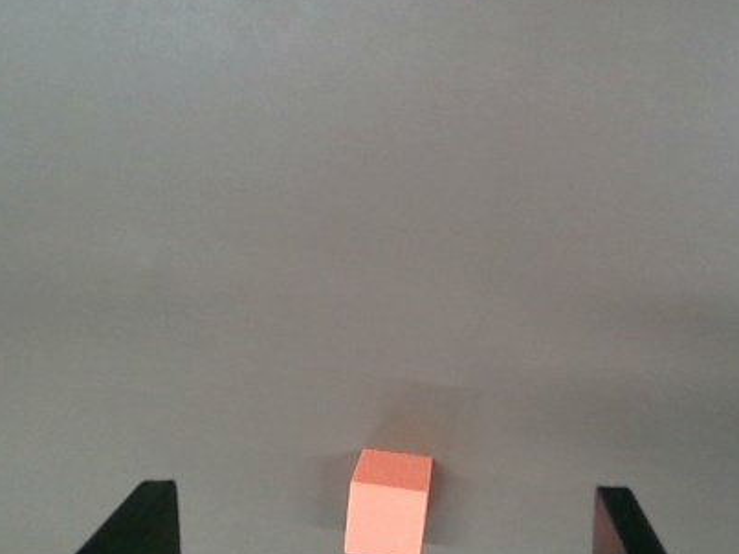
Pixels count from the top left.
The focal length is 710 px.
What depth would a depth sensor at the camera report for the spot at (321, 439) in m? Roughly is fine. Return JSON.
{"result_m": 0.62}
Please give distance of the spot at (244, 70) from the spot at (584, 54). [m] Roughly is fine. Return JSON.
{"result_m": 0.26}
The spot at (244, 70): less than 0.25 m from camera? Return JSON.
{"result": false}
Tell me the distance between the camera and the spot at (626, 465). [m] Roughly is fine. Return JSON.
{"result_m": 0.58}
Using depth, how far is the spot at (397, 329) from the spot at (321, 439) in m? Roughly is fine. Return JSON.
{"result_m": 0.12}
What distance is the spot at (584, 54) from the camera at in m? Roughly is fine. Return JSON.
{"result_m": 0.51}
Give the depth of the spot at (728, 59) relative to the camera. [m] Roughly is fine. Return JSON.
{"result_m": 0.50}
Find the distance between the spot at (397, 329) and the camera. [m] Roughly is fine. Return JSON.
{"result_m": 0.59}
